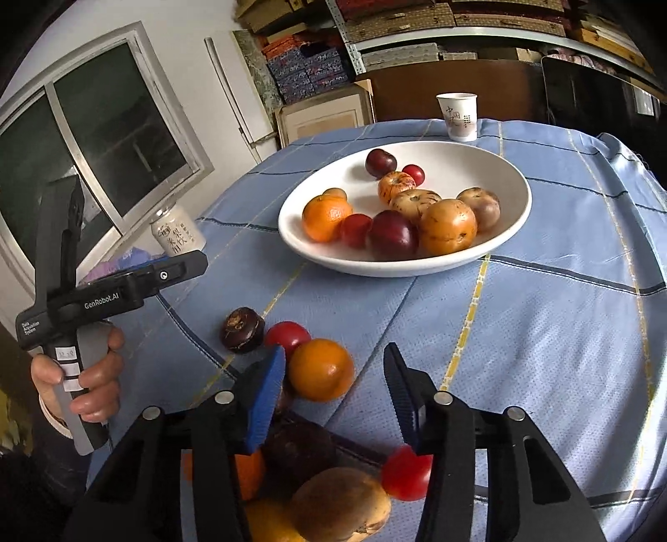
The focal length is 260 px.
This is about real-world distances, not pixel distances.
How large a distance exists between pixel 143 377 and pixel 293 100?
1732 millimetres

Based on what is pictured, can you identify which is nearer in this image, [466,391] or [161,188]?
[466,391]

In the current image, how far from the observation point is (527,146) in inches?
11.53

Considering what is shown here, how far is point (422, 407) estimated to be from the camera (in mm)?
76

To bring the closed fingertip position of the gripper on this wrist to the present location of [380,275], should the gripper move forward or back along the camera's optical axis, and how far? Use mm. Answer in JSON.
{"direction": "forward", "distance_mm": 46}

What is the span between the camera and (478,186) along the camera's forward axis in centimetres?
24.1

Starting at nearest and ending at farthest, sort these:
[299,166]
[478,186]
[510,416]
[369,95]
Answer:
[510,416]
[478,186]
[299,166]
[369,95]

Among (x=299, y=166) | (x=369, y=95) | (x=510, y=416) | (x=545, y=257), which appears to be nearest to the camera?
(x=510, y=416)

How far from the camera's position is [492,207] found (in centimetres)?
16.8

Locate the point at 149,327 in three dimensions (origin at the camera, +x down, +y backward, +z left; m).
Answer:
(0.058, -0.276, 0.249)

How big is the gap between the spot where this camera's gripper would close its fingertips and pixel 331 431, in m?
0.051

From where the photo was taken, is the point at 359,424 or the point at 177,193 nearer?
the point at 359,424

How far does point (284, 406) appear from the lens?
143 mm

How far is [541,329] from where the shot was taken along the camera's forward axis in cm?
12.6

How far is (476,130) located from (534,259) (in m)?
0.320

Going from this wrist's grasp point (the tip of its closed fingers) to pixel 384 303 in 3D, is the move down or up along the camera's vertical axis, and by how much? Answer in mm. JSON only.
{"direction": "up", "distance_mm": 22}

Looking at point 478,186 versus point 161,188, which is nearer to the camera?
point 478,186

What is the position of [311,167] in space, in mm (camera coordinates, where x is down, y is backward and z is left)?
(-223, -453, 46)

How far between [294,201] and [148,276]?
19.2 centimetres

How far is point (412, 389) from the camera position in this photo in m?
0.086

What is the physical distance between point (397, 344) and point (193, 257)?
0.154 m

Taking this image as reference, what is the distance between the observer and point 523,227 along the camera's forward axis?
0.188m

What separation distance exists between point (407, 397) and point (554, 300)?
0.144 m

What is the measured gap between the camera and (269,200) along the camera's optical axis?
40.0 cm

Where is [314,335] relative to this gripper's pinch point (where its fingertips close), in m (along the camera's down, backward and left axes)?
(0.001, -0.059, 0.016)

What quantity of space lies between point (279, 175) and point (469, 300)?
0.445 m

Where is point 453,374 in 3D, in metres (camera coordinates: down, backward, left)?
(0.053, -0.134, -0.070)
